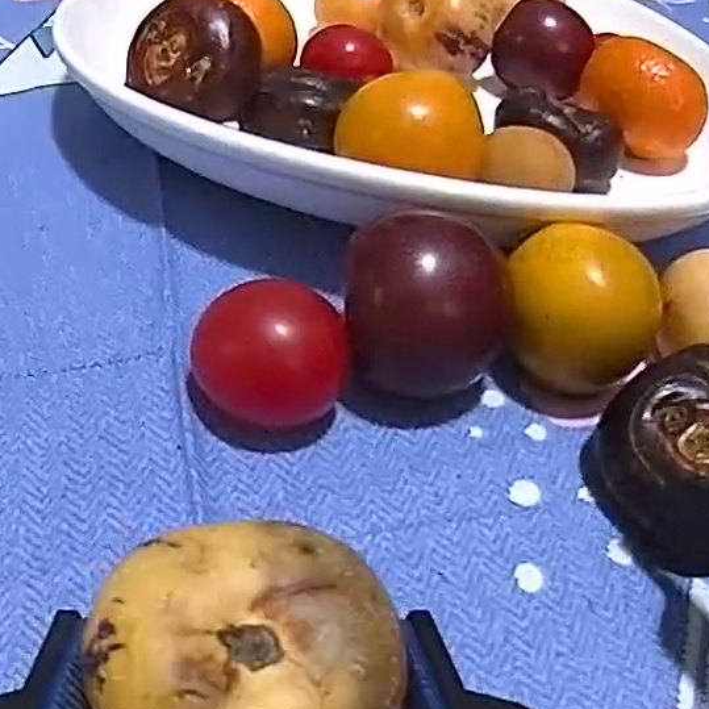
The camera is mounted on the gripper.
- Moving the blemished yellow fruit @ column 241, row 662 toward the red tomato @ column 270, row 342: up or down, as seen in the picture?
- Up
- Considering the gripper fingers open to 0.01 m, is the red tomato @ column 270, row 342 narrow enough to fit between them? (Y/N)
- N
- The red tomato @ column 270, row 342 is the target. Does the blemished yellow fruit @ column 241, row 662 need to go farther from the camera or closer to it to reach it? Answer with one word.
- Farther
